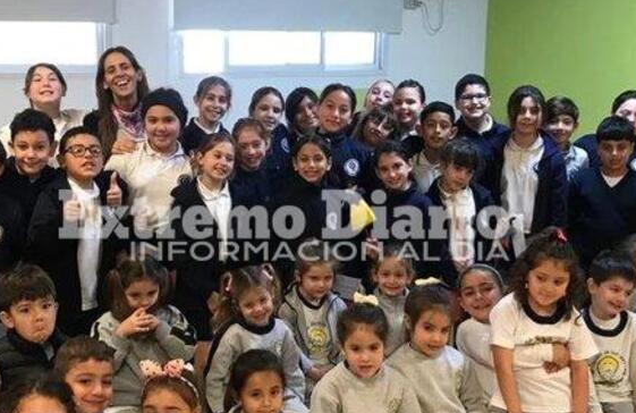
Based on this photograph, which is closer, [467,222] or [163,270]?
[163,270]

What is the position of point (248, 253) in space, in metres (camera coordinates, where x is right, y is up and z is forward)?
(-0.26, -0.18, 3.14)

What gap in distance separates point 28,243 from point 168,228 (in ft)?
1.60

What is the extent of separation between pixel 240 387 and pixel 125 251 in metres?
0.89

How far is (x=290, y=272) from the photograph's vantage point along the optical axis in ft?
10.6

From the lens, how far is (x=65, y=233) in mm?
2813

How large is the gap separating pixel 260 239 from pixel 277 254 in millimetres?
93

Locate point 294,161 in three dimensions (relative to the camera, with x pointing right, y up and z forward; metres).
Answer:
(-0.09, 0.17, 3.28)

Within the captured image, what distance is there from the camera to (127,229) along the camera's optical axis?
9.84ft

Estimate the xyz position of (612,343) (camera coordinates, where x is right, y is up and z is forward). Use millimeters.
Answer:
(995, -462, 2861)

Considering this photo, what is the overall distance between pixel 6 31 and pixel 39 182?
2.38m

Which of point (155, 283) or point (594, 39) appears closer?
point (155, 283)

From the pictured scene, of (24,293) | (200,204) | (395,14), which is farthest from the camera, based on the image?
(395,14)

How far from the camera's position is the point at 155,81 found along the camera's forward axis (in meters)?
5.26

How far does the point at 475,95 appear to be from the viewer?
3775mm

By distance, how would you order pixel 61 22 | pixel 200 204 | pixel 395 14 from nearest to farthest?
pixel 200 204
pixel 61 22
pixel 395 14

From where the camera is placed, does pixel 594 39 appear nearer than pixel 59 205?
No

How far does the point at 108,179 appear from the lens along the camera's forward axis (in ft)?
9.75

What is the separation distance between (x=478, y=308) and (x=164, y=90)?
1435 mm

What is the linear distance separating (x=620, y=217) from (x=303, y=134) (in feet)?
4.66

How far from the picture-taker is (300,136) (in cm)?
362

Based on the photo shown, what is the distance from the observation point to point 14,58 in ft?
16.3

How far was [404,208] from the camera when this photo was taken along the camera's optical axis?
133 inches
